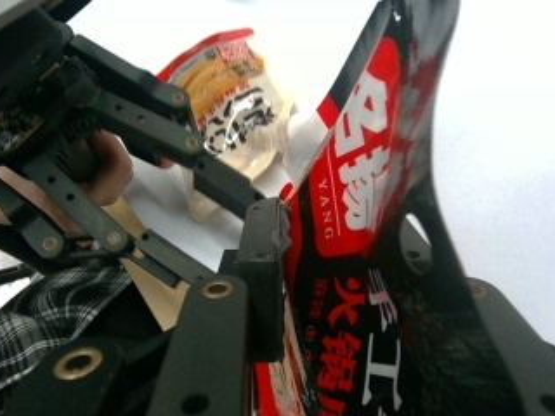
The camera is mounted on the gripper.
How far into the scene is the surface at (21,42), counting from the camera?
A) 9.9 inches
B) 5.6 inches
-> B
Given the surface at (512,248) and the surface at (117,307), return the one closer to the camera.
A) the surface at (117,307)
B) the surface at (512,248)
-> B
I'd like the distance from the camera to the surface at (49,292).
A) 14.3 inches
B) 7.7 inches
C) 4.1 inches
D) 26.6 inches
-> A
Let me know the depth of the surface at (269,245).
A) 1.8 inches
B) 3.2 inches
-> B
